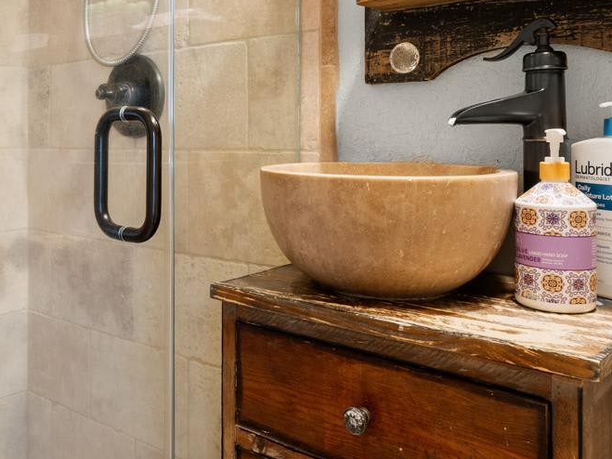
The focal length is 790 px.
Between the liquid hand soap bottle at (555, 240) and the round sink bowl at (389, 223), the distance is 0.171 metres.
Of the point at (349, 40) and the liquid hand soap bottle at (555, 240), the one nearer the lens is the liquid hand soap bottle at (555, 240).
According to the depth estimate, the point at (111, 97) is 1.264 metres from the camera.
